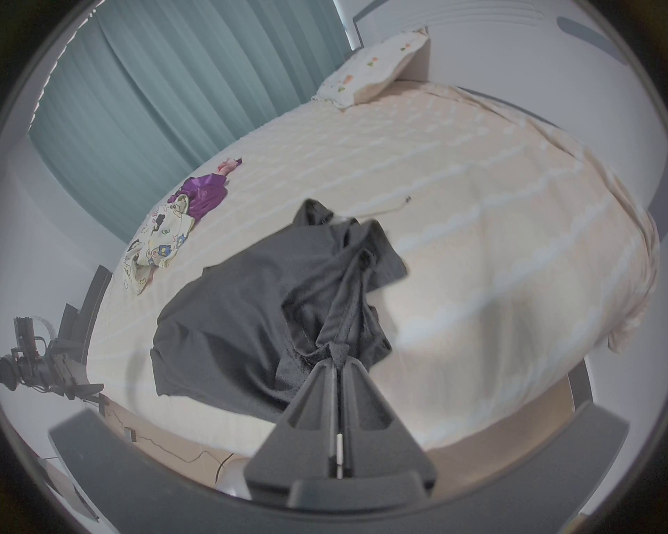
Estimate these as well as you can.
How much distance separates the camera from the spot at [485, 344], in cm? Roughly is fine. Maybe 10 cm.
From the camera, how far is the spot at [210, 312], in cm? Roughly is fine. Its depth is about 17 cm.
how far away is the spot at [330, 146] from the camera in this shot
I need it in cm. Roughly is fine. I'd estimate 34 cm.
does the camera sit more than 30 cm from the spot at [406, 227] No
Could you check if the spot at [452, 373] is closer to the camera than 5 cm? No
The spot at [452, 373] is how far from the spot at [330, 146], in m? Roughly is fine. I get 0.42 m.
